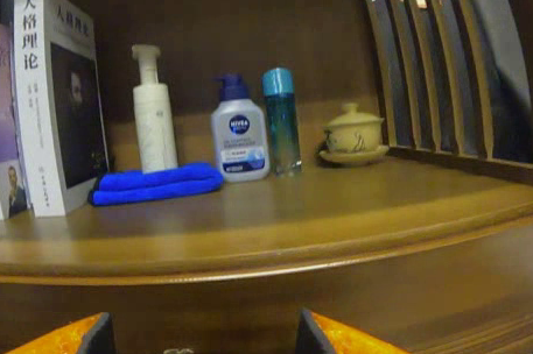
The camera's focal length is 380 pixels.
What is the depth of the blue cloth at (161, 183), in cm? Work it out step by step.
Actual span ~ 13.3 cm
Edges: (94, 191), (222, 176)
Span in the image = sqrt((222 - 94)**2 + (191 - 176)**2) = 129 px
Depth = focal length * actual span / span in the image = 380 * 13.3 / 129 = 39.2 cm
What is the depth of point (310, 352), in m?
0.123
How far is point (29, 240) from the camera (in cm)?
26.0
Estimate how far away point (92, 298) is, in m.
0.190
